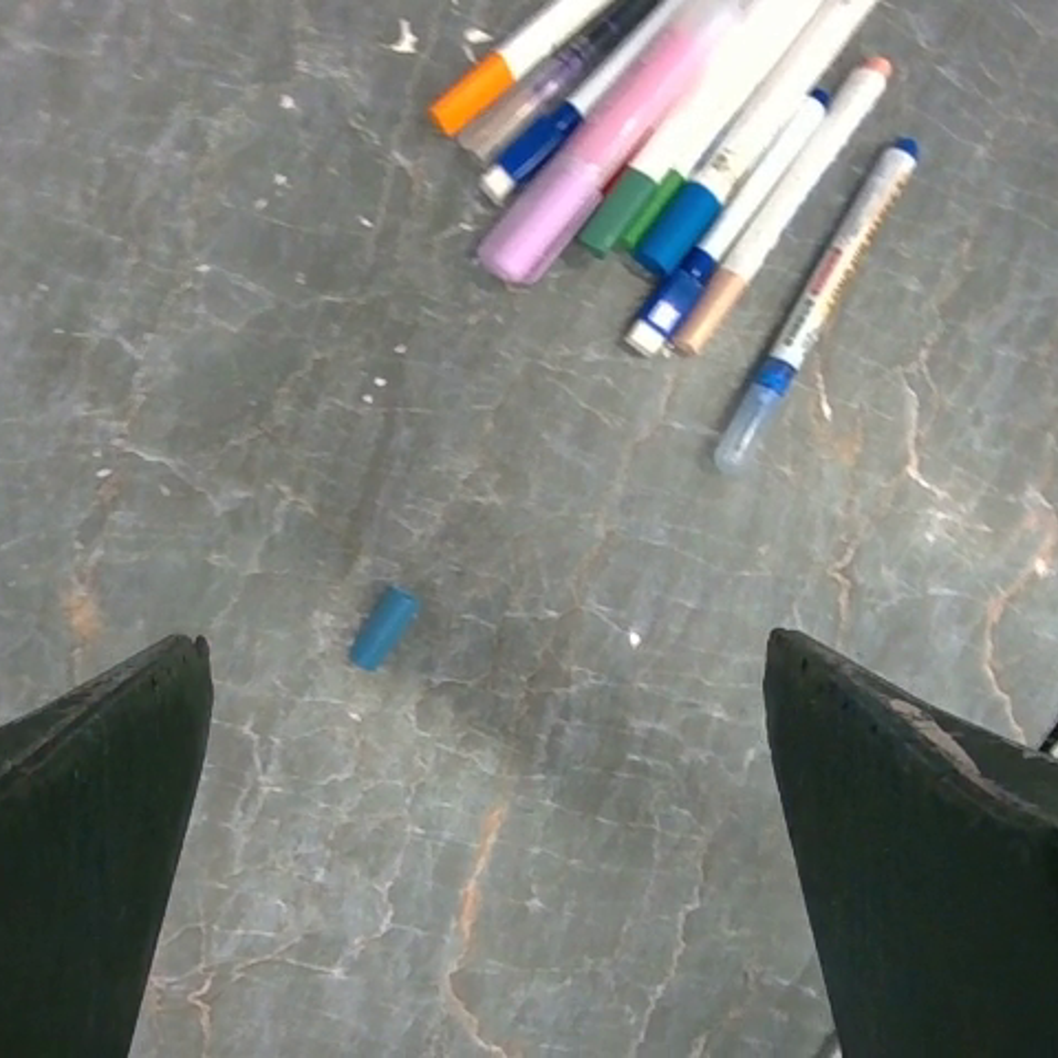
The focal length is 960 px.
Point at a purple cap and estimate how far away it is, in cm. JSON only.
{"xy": [541, 221], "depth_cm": 31.8}
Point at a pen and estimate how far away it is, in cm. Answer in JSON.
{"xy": [887, 181], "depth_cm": 33.6}
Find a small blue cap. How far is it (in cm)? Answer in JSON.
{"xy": [393, 616], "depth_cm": 34.0}
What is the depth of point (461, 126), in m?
0.331
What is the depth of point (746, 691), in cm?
36.1
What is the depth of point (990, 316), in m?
0.355
